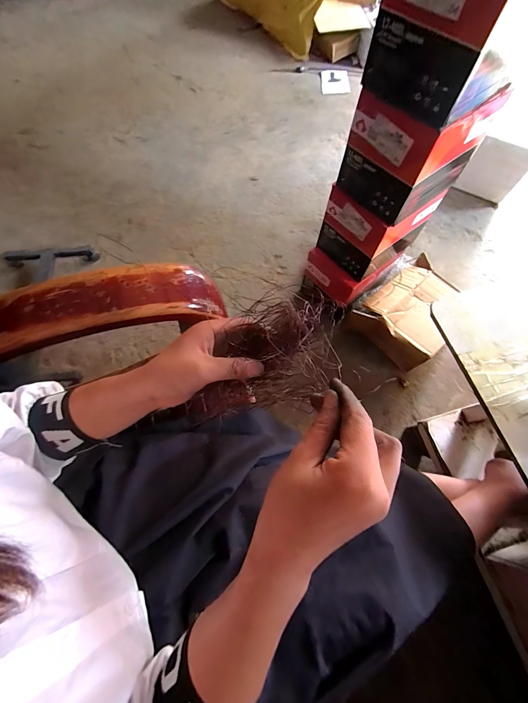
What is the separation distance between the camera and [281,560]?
194 mm

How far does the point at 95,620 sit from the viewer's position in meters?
0.259

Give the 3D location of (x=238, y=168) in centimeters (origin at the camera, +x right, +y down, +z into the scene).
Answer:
(-10.9, -78.6, 129.7)

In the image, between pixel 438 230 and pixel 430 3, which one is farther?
pixel 438 230

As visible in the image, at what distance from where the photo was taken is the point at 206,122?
4.823ft

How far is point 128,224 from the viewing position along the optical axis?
1.224 m

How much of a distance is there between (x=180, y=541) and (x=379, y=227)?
28.63 inches

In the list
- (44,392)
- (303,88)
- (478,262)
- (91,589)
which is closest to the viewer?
(91,589)

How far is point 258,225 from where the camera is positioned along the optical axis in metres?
1.223

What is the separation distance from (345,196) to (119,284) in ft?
1.888

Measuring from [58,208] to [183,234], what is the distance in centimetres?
58.8

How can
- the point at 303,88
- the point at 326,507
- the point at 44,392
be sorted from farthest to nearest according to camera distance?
the point at 303,88, the point at 44,392, the point at 326,507

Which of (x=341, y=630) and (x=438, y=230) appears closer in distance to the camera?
(x=341, y=630)

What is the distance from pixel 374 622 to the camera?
1.265 ft

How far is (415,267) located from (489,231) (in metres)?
0.485

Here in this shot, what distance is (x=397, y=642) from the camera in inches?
15.00

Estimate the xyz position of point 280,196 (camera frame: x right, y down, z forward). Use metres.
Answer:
(0.071, -0.659, 1.283)

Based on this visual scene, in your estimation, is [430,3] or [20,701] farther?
[430,3]

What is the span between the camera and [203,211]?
1.237 metres

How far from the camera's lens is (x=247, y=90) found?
1.546 meters

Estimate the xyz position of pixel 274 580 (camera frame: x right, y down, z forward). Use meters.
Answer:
(0.007, 0.149, 0.196)

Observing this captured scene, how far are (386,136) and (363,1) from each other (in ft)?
5.527

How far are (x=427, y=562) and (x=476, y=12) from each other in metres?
0.748
